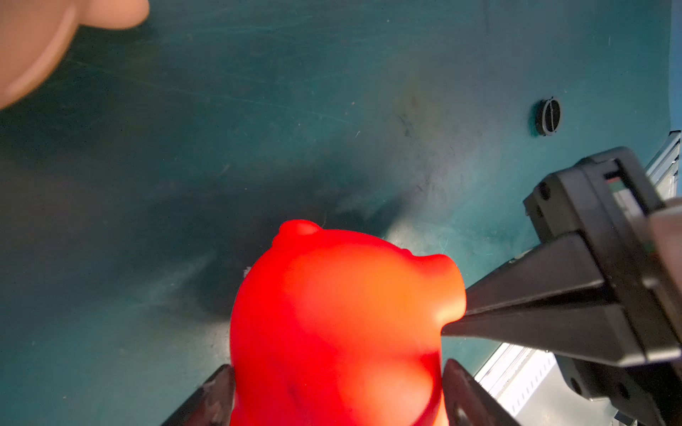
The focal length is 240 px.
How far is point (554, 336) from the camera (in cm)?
10.5
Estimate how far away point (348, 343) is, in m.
0.086
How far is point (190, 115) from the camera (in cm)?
12.3
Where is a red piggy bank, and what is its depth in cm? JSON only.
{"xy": [344, 306], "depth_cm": 8.9}
